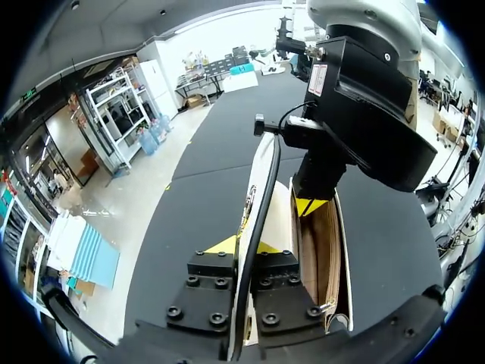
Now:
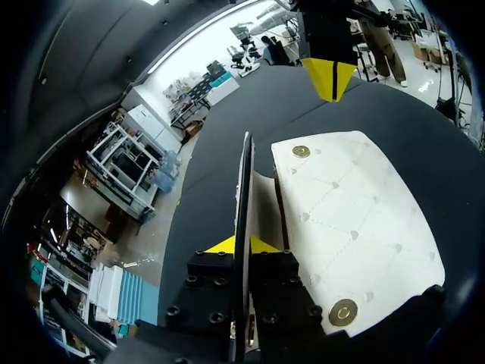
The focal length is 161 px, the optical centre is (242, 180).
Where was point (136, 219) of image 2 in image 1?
[109, 171]
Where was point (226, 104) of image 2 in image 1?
[240, 98]
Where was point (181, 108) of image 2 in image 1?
[191, 78]
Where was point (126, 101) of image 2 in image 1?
[142, 52]
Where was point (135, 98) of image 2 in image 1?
[152, 52]
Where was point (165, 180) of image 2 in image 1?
[151, 142]
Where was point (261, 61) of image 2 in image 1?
[287, 65]
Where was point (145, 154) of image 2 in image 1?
[140, 110]
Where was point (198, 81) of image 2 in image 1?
[218, 58]
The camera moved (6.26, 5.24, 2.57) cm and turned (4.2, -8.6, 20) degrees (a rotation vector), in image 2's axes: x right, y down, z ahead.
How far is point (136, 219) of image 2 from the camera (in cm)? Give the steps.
Same point in image 1: (109, 171)
Lens distortion: too large to triangulate
Depth ≈ 274.3 cm
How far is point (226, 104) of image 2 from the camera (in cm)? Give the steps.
Same point in image 1: (240, 98)
Lens distortion: too large to triangulate
Depth ≈ 100.5 cm
